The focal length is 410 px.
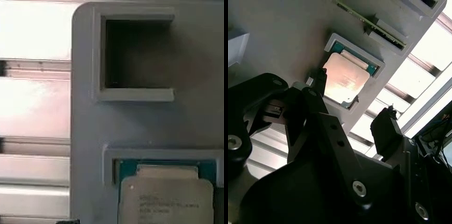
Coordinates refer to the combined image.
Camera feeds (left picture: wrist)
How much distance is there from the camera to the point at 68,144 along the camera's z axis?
0.218 meters

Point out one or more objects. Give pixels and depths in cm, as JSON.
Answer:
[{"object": "cpu", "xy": [163, 217], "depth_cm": 19.3}]

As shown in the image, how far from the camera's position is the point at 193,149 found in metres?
0.197

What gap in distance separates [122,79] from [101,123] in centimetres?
2.5

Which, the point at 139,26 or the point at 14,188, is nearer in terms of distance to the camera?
the point at 139,26

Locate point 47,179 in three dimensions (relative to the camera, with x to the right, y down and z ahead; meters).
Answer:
(-0.033, 0.035, 0.218)

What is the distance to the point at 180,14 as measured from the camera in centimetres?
20.1

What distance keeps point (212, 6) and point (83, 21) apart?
65 millimetres

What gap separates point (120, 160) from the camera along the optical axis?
0.647ft

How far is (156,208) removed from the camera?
193mm

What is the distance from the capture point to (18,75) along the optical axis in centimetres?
21.9

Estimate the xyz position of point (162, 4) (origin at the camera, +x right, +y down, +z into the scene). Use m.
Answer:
(0.026, -0.055, 0.206)

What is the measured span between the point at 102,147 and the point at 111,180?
0.019 metres

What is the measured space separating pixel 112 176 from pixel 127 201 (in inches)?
0.51

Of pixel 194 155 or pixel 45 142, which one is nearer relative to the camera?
pixel 194 155

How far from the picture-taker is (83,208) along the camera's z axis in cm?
21.0

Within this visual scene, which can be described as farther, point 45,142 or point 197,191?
point 45,142

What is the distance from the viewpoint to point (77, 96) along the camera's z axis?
0.206 meters
